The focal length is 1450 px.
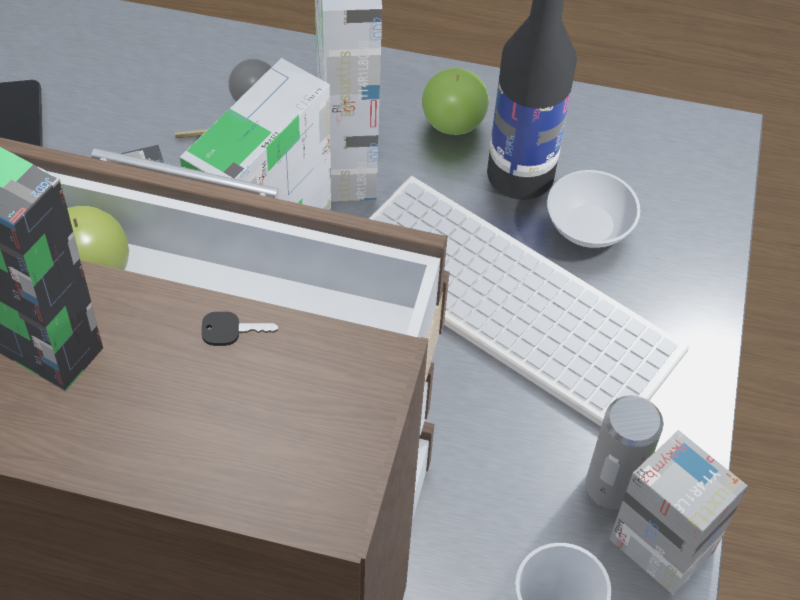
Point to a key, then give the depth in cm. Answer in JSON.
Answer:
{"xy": [229, 328], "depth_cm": 98.6}

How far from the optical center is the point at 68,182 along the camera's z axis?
1084mm

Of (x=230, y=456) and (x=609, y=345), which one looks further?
(x=609, y=345)

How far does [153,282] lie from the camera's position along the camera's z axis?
3.313 ft

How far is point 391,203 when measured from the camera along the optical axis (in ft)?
5.17

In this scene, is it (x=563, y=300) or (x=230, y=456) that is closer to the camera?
(x=230, y=456)

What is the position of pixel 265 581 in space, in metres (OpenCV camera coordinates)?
(-0.089, 0.186, 0.958)

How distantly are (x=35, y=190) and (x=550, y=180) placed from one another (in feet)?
2.83

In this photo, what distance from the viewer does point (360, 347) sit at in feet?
3.23

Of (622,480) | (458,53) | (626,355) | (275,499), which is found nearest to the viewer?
(275,499)

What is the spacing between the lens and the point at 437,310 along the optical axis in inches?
44.51

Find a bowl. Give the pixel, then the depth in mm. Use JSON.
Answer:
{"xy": [593, 208], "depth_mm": 1593}

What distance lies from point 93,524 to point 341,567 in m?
0.17

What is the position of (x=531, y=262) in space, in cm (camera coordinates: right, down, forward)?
(13.9, -4.0, 153.3)

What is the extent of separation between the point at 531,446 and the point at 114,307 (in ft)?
1.83

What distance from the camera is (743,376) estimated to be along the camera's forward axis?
2292 mm

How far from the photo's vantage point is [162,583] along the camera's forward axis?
1.01 m

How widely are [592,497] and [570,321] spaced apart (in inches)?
7.72

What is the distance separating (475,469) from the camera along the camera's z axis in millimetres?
1412
